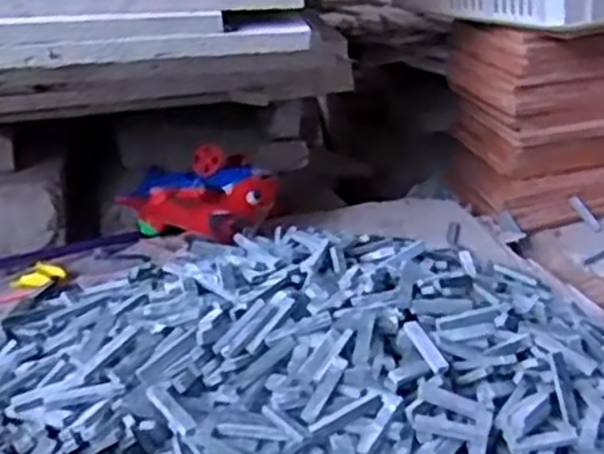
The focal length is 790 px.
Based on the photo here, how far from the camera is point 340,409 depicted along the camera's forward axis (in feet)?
2.402

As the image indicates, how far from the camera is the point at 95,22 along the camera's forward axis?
2.721 feet

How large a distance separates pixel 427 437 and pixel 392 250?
10.78 inches

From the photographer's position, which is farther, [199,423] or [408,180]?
[408,180]

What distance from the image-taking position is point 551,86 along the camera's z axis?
1.057m

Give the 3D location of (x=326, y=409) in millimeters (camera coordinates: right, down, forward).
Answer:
(26, 163, 734)

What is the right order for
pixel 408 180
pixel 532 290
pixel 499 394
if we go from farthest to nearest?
pixel 408 180
pixel 532 290
pixel 499 394

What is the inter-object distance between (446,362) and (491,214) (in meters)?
0.525

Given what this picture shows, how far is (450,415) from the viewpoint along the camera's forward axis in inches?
28.12

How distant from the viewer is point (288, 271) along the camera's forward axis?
883mm

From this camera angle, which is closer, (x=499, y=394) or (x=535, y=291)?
(x=499, y=394)

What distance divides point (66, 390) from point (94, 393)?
0.088 ft

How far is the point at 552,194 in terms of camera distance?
3.742 ft

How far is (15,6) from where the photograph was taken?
2.715 feet

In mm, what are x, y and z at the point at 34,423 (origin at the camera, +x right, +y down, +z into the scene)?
(-223, 167, 754)

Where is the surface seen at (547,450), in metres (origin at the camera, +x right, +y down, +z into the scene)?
(0.216, 0.197, 0.683)

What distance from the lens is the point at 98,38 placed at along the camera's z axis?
2.727 feet

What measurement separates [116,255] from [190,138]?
227 millimetres

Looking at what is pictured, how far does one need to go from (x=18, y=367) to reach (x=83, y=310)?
11.6cm

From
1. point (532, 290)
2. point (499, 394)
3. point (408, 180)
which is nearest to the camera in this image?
point (499, 394)

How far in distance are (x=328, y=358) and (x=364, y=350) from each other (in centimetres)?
3.4

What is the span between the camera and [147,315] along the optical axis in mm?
845

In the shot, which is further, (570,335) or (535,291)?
(535,291)
